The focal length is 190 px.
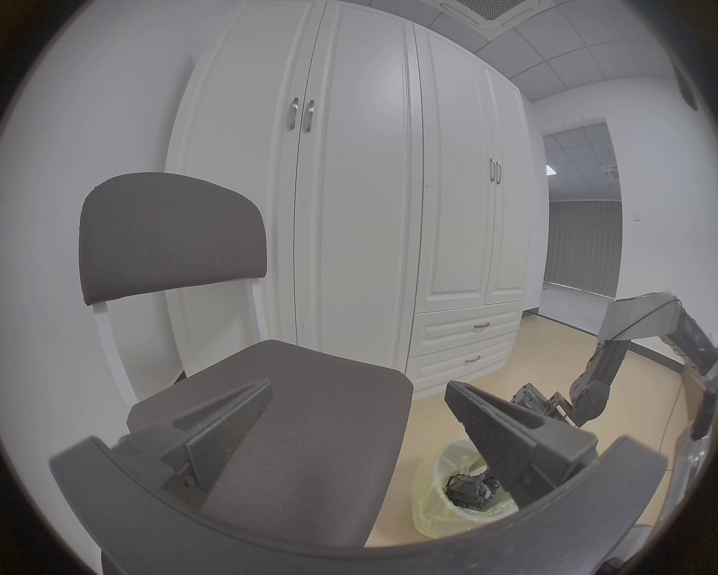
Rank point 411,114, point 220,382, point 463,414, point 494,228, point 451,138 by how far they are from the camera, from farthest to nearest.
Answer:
1. point 494,228
2. point 451,138
3. point 411,114
4. point 220,382
5. point 463,414

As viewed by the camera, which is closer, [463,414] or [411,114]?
[463,414]

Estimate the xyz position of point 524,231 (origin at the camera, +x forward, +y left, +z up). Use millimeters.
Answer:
(800, -872, 297)

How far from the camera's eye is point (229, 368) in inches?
12.59

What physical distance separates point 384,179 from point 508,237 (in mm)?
680

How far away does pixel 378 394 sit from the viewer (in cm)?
29.2

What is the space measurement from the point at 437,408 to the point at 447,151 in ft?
3.464

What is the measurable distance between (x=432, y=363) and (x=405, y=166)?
2.490 ft

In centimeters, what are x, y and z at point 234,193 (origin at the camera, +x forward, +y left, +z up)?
(36.1, 27.6, 21.3)

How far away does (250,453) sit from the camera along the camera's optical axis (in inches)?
6.41

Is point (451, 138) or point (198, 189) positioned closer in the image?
point (198, 189)

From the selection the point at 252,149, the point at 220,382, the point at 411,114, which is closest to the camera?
the point at 220,382

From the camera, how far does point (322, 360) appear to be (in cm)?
38.5

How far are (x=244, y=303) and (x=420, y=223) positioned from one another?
23.43 inches

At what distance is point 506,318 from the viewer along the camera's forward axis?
2.889 ft

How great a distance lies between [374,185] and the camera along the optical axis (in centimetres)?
53.8

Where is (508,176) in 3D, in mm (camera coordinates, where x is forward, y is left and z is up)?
(696, -711, 532)

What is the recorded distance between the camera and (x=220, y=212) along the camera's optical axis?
32.8 centimetres

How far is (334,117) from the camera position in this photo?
0.454 metres

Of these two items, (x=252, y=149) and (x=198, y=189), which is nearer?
(x=198, y=189)

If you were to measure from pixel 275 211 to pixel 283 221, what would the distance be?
3.5cm

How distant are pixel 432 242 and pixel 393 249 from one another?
156 mm

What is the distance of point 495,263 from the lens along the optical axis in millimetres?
766
